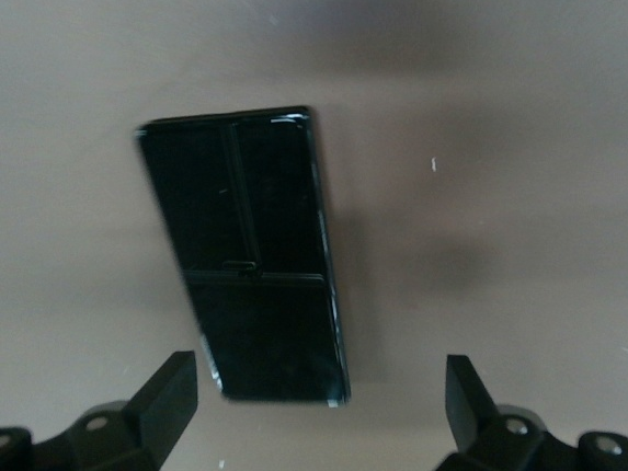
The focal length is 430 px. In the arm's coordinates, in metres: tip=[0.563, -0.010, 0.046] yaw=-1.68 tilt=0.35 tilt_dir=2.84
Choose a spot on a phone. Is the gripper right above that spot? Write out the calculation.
Phone: at (247, 259)
Spot straight below the gripper: (335, 298)
Offset right in the picture ≈ -0.040 m
Offset up in the picture ≈ 0.022 m
Picture right, in the arm's axes = (cos(yaw), sin(yaw)) = (cos(-1.68), sin(-1.68)) = (-0.109, -0.994)
Picture up, in the arm's axes = (-sin(yaw), cos(yaw)) = (0.994, -0.109)
Move = offset right × picture right + offset up × picture up = -0.040 × (-0.109, -0.994) + 0.022 × (0.994, -0.109) = (0.026, 0.037) m
New position = tip + move = (0.563, -0.010) + (0.026, 0.037) = (0.589, 0.027) m
Distance to move = √(0.026² + 0.037²) = 0.045 m
Lined up (within 0.02 m)? 0.045 ≥ 0.02, so no
